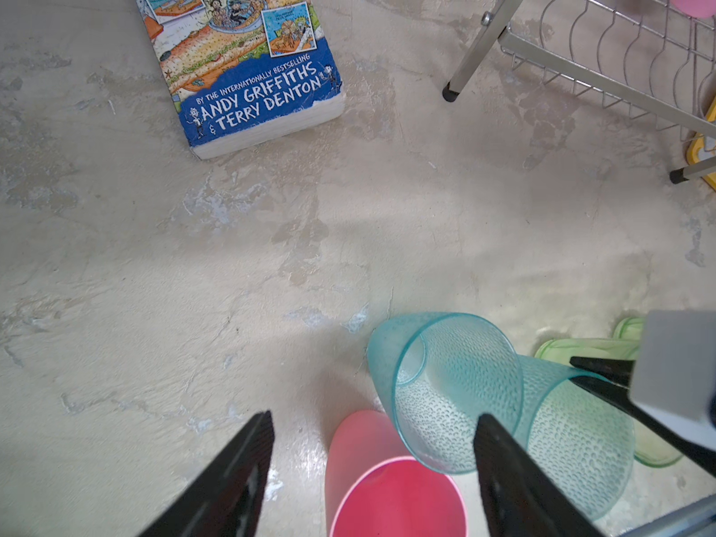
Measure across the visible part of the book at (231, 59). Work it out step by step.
True size ≈ 12.8 cm
Edges: (167, 84), (320, 27)
Apparent size = √((320 − 167)² + (84 − 27)²) = 163 px
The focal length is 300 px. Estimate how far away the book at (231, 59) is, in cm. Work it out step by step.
Distance = focal length × true size ÷ apparent size = 300 × 12.8 ÷ 163 = 23.6 cm
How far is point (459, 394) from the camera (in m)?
0.221
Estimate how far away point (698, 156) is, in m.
0.370
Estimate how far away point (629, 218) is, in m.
0.350
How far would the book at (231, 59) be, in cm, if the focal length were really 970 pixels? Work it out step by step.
Distance = focal length × true size ÷ apparent size = 970 × 12.8 ÷ 163 = 76.2 cm
